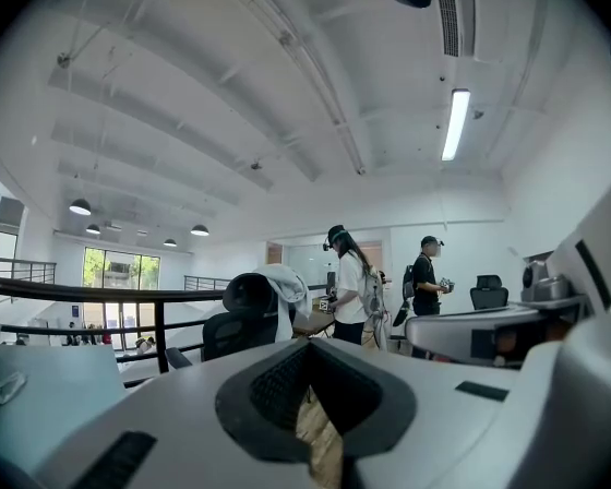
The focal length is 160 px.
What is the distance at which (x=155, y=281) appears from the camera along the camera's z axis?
5.810 m

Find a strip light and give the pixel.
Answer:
(455, 124)

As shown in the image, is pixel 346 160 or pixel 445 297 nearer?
pixel 445 297

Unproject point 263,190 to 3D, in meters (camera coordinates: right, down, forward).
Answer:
(-1.270, -1.648, 4.819)

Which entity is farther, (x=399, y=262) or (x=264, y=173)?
(x=264, y=173)

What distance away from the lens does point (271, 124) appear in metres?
2.562

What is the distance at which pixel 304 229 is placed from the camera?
4041 mm

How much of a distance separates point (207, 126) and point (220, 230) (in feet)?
13.177

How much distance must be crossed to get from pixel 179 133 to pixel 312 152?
274.2 cm

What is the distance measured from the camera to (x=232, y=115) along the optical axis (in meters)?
2.362

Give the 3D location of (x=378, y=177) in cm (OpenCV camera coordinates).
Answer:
(153.5, -144.8, 322.6)

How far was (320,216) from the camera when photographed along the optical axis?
3.860m

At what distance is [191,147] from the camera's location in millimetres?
2937

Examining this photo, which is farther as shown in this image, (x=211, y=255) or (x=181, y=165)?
(x=211, y=255)

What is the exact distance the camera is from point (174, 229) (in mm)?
6119

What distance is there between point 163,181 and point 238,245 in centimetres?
303.8

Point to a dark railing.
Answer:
[91,293]

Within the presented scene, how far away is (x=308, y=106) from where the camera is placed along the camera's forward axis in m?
2.168

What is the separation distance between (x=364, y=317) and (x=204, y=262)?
7.095 metres
